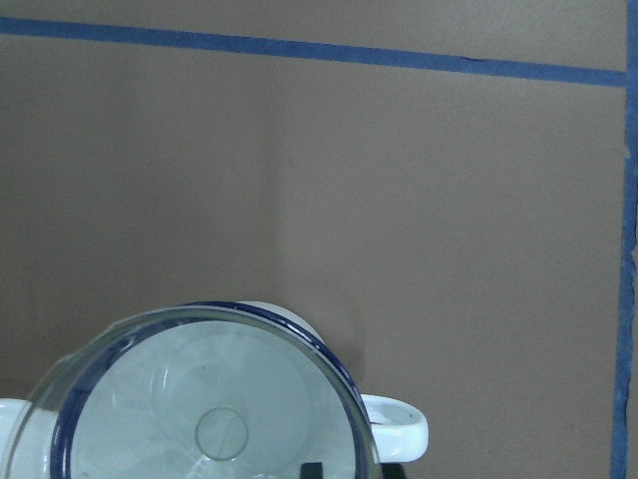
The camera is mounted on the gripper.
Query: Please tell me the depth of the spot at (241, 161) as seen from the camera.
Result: Close to 0.263 metres.
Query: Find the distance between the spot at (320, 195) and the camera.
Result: About 0.263 metres from the camera.
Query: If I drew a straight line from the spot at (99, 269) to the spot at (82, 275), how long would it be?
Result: Around 0.010 metres.
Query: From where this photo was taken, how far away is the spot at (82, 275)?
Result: About 0.257 metres from the camera.
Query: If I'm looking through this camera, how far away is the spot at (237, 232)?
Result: 0.261 metres from the camera.
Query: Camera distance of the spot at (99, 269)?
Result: It's about 0.258 metres away.
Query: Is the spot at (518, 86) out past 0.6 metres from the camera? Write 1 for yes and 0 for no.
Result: 0
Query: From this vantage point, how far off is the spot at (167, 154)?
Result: About 0.262 metres.
